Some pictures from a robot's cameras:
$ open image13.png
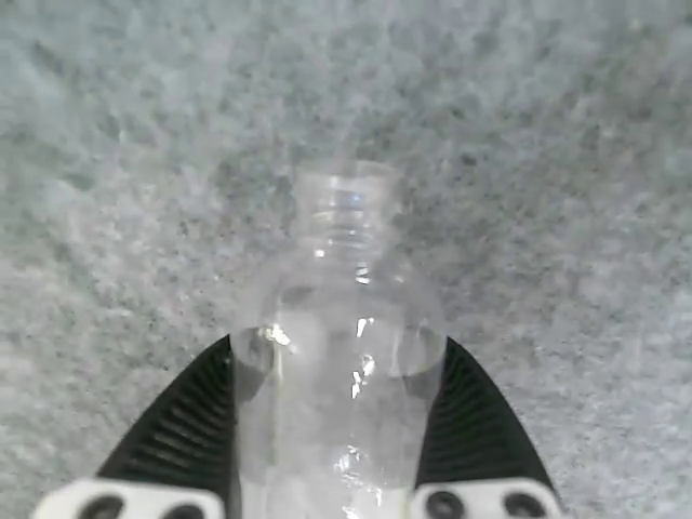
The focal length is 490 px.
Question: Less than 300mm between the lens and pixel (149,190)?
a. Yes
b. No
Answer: a

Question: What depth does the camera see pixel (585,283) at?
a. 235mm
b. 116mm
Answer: b

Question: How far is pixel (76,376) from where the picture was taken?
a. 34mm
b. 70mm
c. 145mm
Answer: c

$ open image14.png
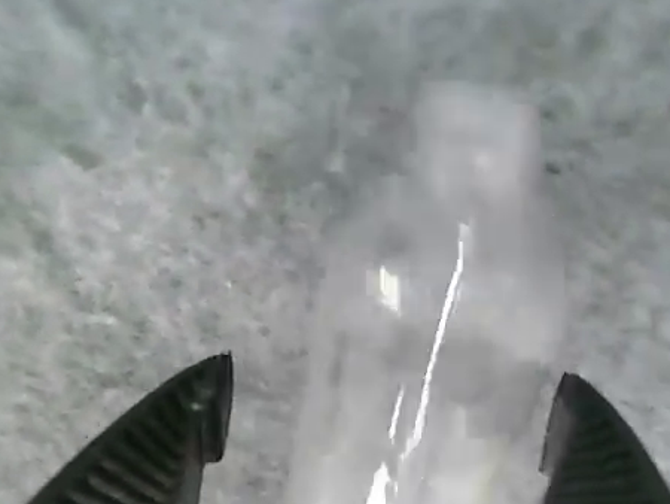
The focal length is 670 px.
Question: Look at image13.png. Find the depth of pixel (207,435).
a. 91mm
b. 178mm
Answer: a

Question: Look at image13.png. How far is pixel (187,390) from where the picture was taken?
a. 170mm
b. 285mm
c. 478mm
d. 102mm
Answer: d

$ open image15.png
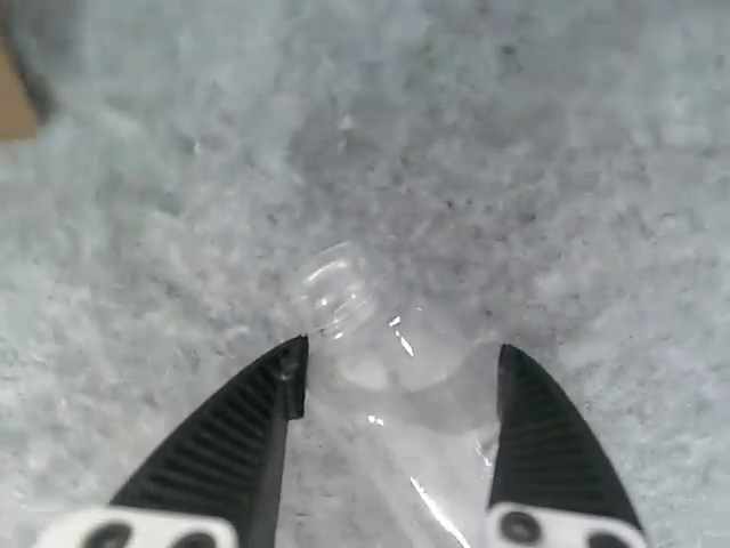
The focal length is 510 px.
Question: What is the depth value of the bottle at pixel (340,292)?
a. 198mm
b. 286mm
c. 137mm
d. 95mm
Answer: c

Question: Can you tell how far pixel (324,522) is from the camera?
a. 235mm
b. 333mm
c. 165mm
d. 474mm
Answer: c

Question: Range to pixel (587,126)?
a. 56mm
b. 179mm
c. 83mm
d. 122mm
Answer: d

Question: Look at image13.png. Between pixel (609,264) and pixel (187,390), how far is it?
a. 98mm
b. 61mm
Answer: a

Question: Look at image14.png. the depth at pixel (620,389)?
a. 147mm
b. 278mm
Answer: a

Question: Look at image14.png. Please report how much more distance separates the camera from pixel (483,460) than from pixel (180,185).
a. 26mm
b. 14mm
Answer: a

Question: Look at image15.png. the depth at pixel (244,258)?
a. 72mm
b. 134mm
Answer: b

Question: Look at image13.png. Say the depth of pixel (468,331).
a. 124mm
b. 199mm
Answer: a

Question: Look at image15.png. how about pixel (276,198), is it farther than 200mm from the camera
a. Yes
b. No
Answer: b

